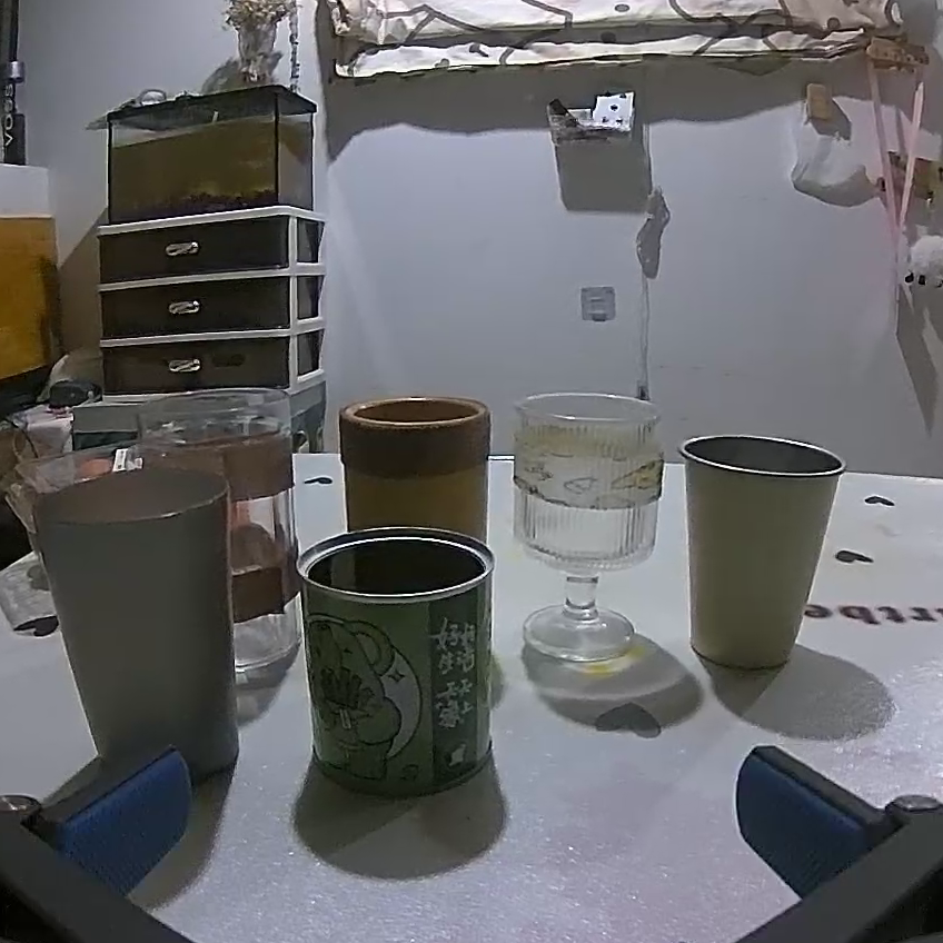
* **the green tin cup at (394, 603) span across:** 3 in
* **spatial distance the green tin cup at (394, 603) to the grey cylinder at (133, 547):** 4 in
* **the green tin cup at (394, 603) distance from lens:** 11 in
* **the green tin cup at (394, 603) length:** 4 in
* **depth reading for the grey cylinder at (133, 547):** 11 in
